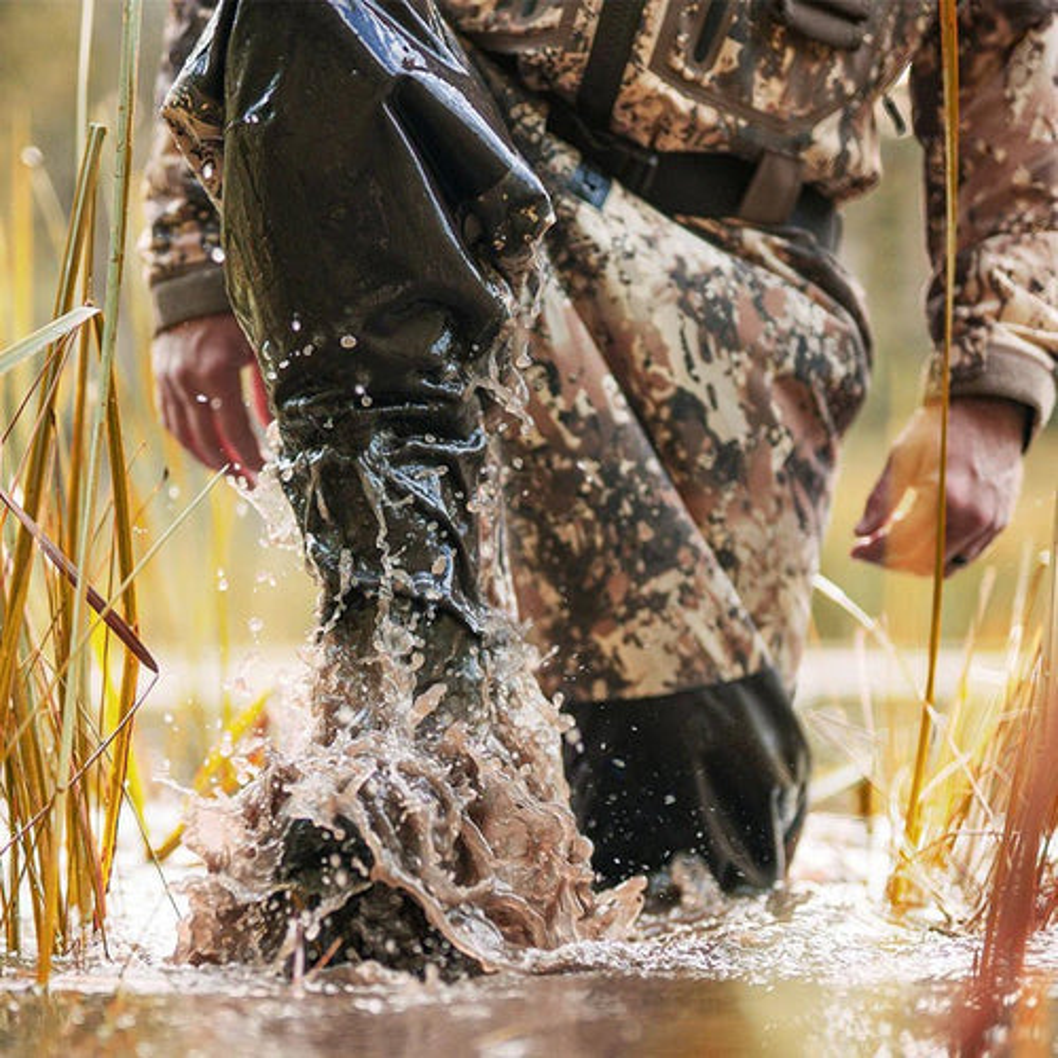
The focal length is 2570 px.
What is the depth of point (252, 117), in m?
1.684
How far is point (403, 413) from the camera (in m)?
1.699
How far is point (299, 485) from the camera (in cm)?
170.9
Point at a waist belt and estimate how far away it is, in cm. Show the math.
Location: (703, 180)
Edges: (549, 130), (838, 221)
Size in pixels = sqrt((838 - 549)**2 + (221 - 130)**2) = 303 px
Real size ~ 25.8 cm
Distance from the camera = focal length * real size / size in pixels = 2570 * 25.8 / 303 = 218.8 cm
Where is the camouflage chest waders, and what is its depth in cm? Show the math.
Location: (676, 508)
Edges: (657, 210), (726, 883)
Size in pixels = sqrt((726 - 657)**2 + (883 - 210)**2) = 677 px
Real size ~ 56.5 cm
Distance from the camera = focal length * real size / size in pixels = 2570 * 56.5 / 677 = 214.5 cm
